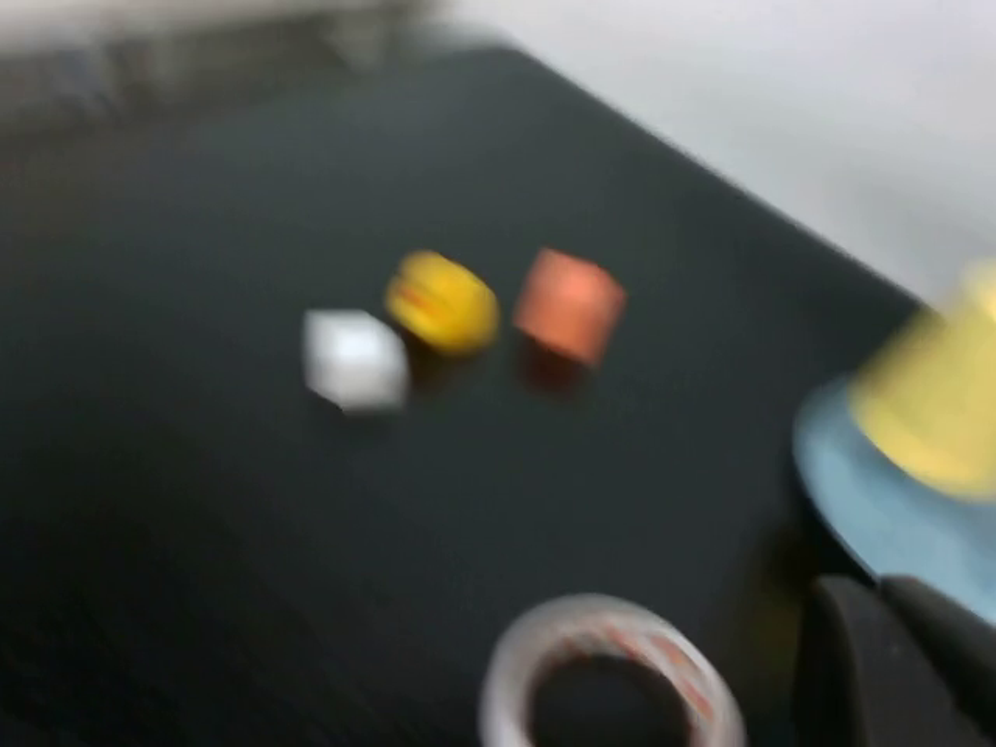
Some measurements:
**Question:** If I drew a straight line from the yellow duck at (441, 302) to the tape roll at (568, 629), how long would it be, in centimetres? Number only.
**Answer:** 18.4

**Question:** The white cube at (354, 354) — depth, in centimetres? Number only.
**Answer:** 43.5

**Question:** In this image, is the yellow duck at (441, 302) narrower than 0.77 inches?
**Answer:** Nope.

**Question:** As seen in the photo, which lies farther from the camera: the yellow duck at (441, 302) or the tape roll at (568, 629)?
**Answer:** yellow duck

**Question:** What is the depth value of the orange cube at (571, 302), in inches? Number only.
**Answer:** 19.0

